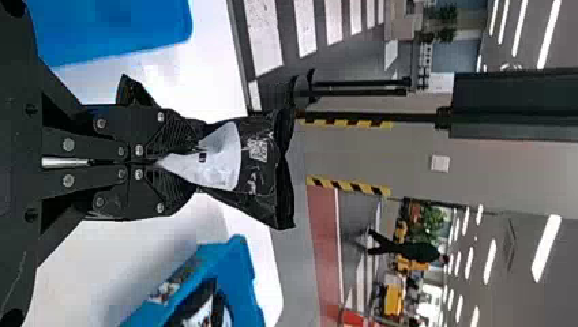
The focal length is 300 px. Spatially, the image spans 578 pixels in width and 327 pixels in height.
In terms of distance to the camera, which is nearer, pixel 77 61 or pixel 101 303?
pixel 77 61

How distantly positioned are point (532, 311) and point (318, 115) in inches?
177.58

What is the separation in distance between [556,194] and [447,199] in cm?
66.6

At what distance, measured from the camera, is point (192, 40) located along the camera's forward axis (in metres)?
0.452

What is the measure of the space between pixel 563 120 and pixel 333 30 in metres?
2.424

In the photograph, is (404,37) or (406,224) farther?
(406,224)

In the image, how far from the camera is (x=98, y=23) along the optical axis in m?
0.335

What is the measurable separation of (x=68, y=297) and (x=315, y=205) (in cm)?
299.9

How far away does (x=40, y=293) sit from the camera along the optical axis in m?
0.309

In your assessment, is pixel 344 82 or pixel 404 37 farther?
pixel 404 37

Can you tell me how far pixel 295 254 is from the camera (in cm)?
289.9

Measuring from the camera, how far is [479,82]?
4.497ft

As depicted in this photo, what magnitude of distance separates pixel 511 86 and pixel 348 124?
125.0cm

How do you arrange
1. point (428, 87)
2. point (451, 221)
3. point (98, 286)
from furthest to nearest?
point (428, 87)
point (451, 221)
point (98, 286)

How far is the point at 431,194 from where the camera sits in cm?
238.6

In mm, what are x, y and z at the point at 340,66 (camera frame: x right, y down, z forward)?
(609, -1158, 3533)

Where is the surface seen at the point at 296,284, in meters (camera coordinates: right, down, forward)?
(0.073, 1.242, 2.998)

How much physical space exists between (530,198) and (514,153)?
36.9cm

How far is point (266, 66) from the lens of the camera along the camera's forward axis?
208.2 centimetres

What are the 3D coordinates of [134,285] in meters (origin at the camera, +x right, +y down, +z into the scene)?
(-0.215, 0.171, 0.406)

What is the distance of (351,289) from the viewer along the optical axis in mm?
5183

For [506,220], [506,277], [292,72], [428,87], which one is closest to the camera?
[292,72]

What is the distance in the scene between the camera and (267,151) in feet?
0.558
